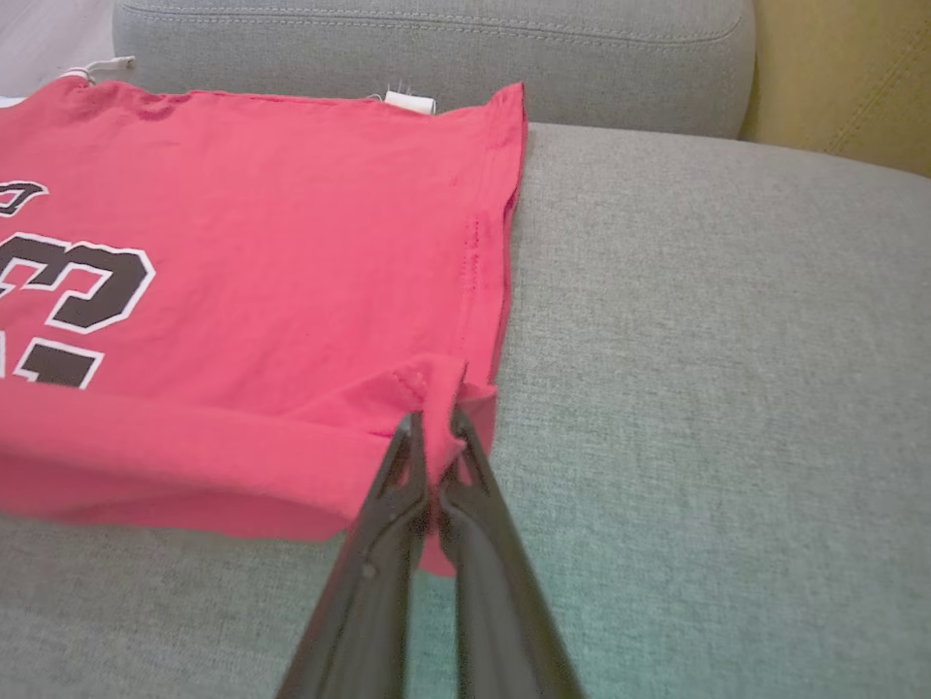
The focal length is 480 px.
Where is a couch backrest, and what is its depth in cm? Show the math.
Location: (429, 49)
Endpoints: (137, 69), (754, 69)
Size in the image = 754 - 137 = 617 px
Physical size ~ 50.1 cm
Distance = focal length * physical size / size in the image = 480 * 50.1 / 617 = 39.0 cm
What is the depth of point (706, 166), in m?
0.236
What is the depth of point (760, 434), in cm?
16.1
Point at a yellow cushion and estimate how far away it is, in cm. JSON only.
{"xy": [904, 87], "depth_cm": 27.7}
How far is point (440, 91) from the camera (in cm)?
37.0
